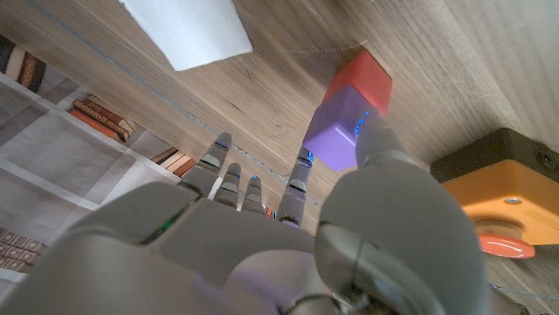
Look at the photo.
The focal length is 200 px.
**Which has more distance from the camera: the spot at (472, 212) or the spot at (502, 71)? Answer in a sentence.**
Comparing how far the spot at (502, 71) and the spot at (472, 212) are from the camera, the farther is the spot at (472, 212).

**I want the one farther from the camera, the spot at (217, 65) or the spot at (129, 64). Answer in a sentence.**
Between the spot at (217, 65) and the spot at (129, 64), the object deeper in the scene is the spot at (129, 64).

**Camera distance of the spot at (181, 21)? Answer in a sentence.**
From the viewpoint of this photo, the spot at (181, 21) is 21.9 centimetres away.

